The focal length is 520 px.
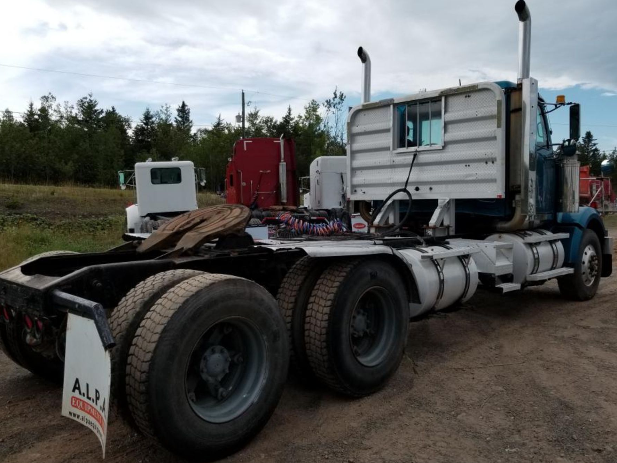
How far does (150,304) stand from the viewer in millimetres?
2956

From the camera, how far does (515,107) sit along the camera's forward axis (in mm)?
6030

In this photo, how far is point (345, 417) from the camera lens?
3.70m

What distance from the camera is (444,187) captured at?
6285 mm

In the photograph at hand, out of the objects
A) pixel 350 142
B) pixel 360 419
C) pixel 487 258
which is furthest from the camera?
pixel 350 142

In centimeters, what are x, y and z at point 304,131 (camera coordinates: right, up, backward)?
(-28, 695, -3642)

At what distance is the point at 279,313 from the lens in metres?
3.40

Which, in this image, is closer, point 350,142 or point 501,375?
point 501,375

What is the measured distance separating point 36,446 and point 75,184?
34.5m

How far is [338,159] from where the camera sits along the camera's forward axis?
585 inches

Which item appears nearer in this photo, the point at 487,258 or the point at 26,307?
the point at 26,307

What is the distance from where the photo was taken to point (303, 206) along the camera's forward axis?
51.9ft

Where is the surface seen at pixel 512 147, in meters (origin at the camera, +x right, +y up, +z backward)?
(2.34, 0.97, -6.05)

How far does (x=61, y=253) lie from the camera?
13.6 ft

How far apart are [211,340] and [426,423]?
5.21 feet

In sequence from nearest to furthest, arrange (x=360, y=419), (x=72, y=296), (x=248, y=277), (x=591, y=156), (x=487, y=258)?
(x=72, y=296)
(x=360, y=419)
(x=248, y=277)
(x=487, y=258)
(x=591, y=156)

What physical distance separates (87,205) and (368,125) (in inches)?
664

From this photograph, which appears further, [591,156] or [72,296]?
[591,156]

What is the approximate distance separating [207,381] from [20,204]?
703 inches

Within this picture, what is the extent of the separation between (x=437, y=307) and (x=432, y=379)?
2.60ft

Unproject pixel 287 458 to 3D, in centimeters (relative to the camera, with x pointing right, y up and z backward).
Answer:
(-12, -134, -311)

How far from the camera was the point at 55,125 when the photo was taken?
5018 centimetres

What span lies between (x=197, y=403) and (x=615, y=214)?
34278 mm
